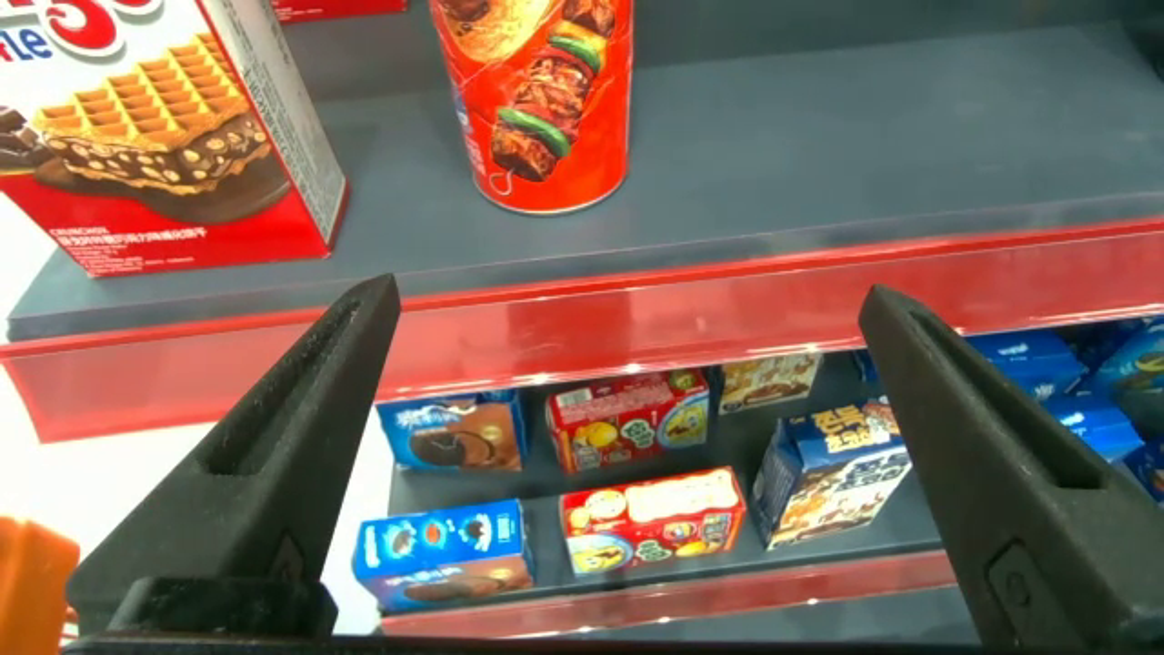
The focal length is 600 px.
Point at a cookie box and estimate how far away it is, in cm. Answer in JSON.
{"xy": [439, 557], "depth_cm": 45.4}
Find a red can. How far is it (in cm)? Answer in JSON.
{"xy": [539, 53], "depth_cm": 18.3}
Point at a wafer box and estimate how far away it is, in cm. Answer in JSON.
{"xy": [171, 166], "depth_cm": 18.7}
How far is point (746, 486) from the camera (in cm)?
55.0
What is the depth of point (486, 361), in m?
0.219
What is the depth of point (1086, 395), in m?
0.492
